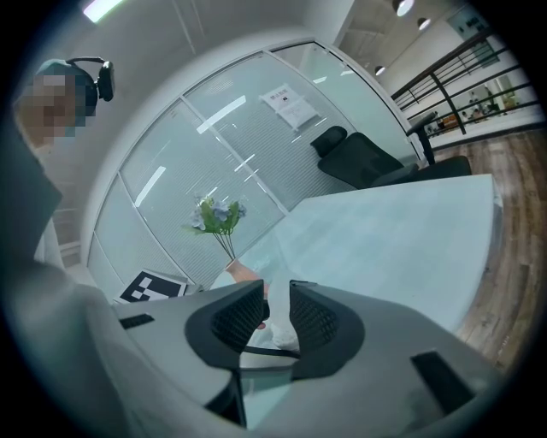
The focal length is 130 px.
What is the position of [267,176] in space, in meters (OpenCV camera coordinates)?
(-0.059, -0.322, 1.022)

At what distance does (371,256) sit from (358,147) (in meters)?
1.04

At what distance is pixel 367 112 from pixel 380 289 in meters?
1.90

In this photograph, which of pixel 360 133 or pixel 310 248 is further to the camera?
pixel 360 133

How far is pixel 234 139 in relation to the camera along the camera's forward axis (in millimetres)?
973

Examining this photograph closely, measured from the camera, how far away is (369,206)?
0.947ft

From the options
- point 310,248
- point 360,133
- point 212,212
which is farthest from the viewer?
point 360,133

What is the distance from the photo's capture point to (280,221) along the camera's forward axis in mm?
1021

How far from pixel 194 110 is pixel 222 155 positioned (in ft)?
2.01

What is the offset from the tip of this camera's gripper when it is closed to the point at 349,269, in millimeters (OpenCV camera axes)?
(139, 40, 91)

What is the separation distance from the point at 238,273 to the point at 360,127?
5.543 feet

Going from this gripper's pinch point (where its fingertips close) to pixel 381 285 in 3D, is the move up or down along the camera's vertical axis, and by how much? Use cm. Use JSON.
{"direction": "down", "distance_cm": 3.9}

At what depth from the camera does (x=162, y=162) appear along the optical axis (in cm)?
93.1

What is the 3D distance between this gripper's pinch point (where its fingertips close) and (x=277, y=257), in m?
0.40

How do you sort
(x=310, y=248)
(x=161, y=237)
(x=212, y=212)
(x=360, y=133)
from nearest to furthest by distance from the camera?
(x=212, y=212) < (x=310, y=248) < (x=360, y=133) < (x=161, y=237)

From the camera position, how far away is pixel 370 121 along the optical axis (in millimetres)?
1084

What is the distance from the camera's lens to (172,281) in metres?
0.12

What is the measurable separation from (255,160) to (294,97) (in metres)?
0.78

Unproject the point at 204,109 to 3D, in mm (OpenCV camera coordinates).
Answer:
(-661, -1017, 920)

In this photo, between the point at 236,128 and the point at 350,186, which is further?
the point at 350,186

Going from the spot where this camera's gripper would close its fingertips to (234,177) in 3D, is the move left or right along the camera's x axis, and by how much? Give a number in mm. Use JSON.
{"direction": "left", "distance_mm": 317}

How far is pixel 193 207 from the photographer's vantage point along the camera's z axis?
99.3cm

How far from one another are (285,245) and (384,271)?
405mm

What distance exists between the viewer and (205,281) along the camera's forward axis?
105.5 cm

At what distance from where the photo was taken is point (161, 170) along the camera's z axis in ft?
3.07

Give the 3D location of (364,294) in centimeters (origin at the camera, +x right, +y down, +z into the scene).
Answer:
(12.4, 10.8, 13.9)
